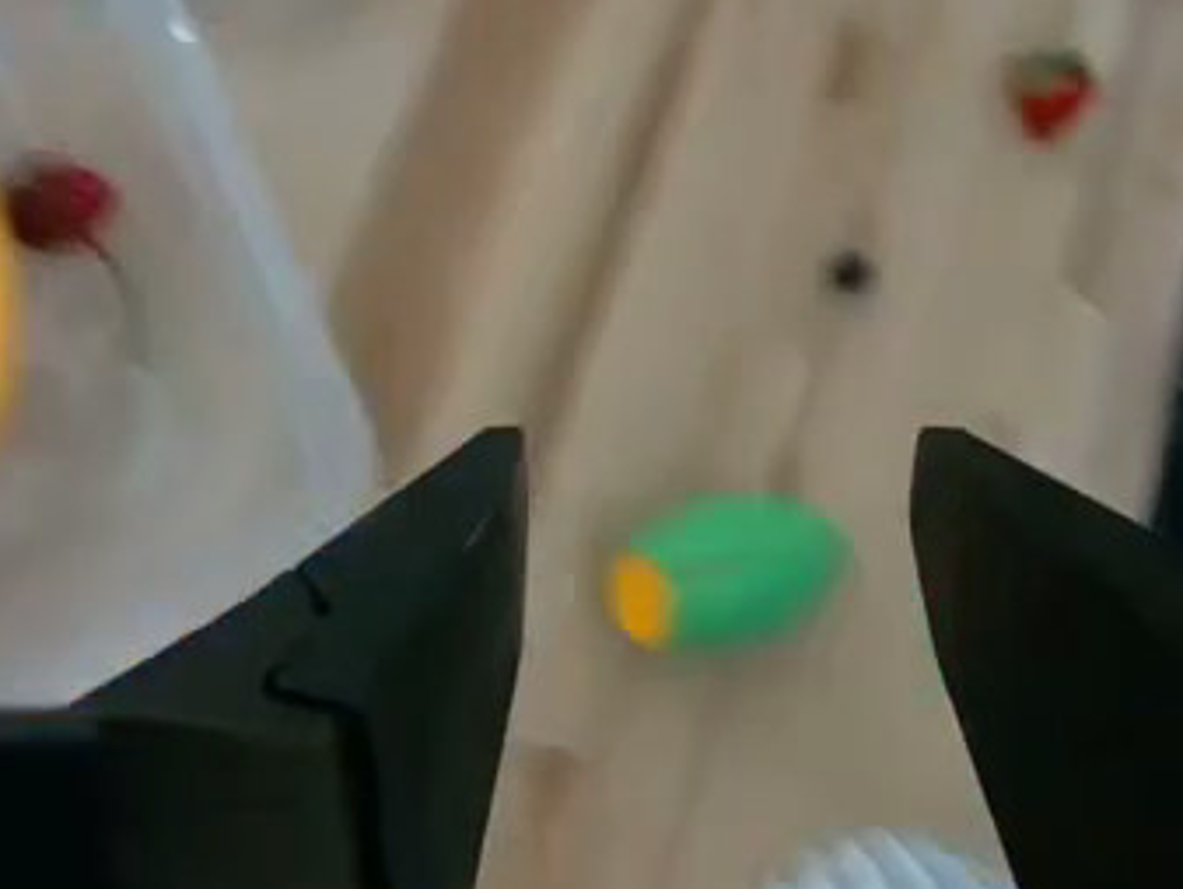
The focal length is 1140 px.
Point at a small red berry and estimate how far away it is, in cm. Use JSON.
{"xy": [57, 194], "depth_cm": 26.6}
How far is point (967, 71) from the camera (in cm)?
48.6
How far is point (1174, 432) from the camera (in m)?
0.563
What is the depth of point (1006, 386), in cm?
49.2
